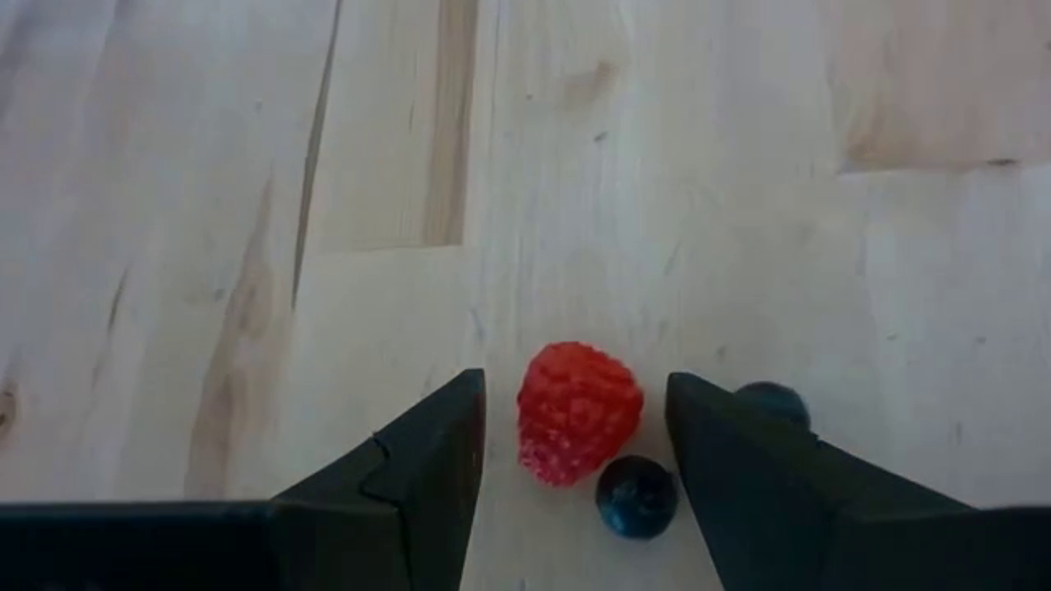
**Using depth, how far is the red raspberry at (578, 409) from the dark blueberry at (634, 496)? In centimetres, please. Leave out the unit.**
2.0

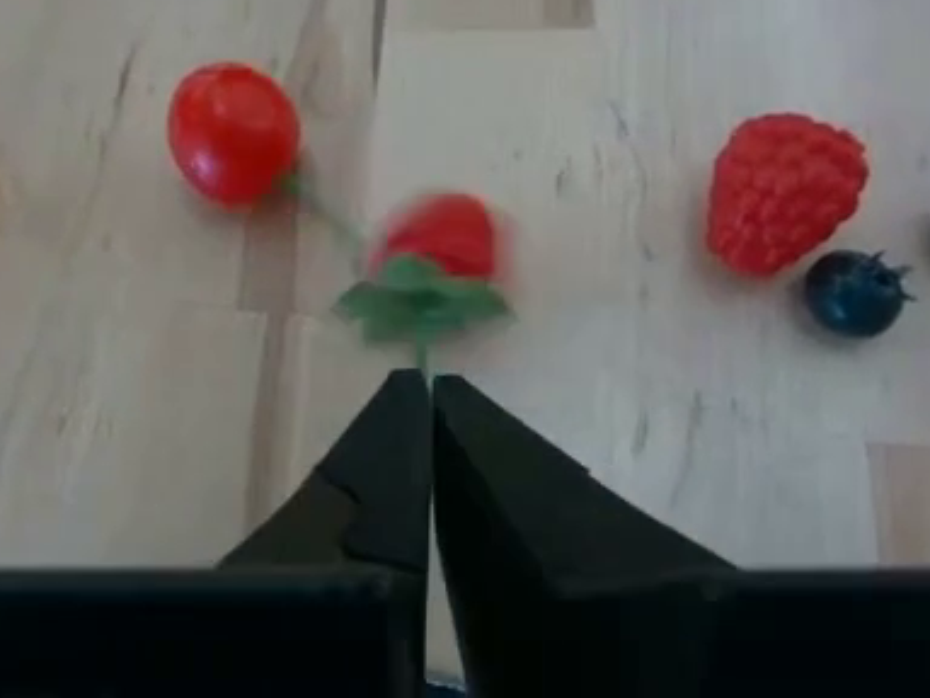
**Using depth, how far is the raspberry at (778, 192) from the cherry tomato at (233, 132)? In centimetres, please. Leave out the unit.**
9.3

